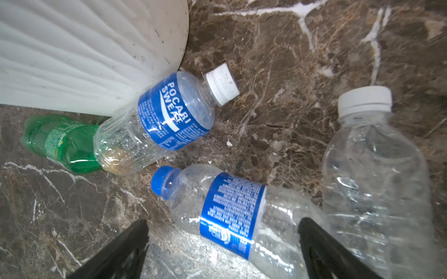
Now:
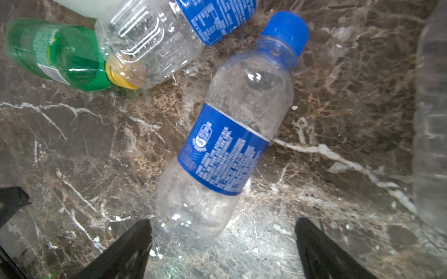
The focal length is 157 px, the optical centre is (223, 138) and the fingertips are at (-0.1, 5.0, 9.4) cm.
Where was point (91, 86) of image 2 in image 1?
[88, 170]
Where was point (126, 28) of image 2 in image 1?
[113, 144]
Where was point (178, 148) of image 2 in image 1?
[159, 220]
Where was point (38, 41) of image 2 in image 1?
[49, 143]
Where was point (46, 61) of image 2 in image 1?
[54, 157]
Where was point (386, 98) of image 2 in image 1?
[309, 197]
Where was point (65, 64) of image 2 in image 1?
[69, 159]
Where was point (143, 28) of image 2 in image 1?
[125, 144]
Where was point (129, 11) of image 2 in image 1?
[115, 135]
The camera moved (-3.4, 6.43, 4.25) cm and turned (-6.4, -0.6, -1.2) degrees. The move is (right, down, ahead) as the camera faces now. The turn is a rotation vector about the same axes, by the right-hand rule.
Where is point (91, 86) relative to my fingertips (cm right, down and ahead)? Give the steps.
In image 1: (88, 170)
Lens distortion: small, but non-square pixels can throw off triangulation
Depth by eye ≈ 16.8 cm
Right of the camera ≈ -14.2 cm
Down from the camera ≈ -5.2 cm
From the fingertips = (right, down, depth) - fingertips = (-14.2, -5.2, 16.8) - (-0.1, 5.0, 9.4) = (-14.1, -10.2, 7.4) cm
If I closed now, would that point be between the fingertips? no
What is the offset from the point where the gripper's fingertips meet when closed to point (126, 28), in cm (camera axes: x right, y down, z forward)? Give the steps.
In image 1: (113, 144)
Lens distortion: small
Corrected for the turn = (113, 144) rotated by (6.4, 0.6, 1.2) degrees = (115, 124)
Parallax in y = 124 - 28 = 96 px
Pixels from centre = 124 - 138 = -14 px
Depth = (focal length * move down - pixels from centre * move ahead) / parallax = (157 * 6.43 - (-14) * 4.25) / 96 = (1009.51 - (-59.5)) / 96 = 1069.01 / 96 = 11.1 cm
Right of the camera ≈ -6.9 cm
Down from the camera ≈ -7.3 cm
From the fingertips = (right, down, depth) - fingertips = (-6.9, -7.3, 11.1) - (-0.1, 5.0, 9.4) = (-6.8, -12.3, 1.7) cm
If I closed now, would that point be between the fingertips? no
